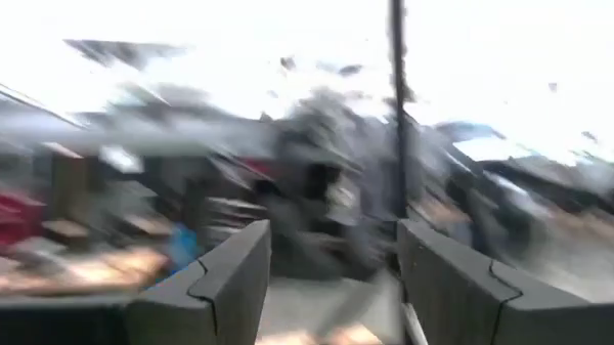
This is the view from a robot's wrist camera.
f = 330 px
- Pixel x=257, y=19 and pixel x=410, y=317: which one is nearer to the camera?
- Pretty sure it's pixel x=410, y=317.
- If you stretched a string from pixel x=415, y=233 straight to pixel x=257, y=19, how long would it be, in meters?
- My estimate is 3.33 meters.
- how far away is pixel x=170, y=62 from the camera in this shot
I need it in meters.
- The camera is 3.16 meters from pixel x=170, y=62.
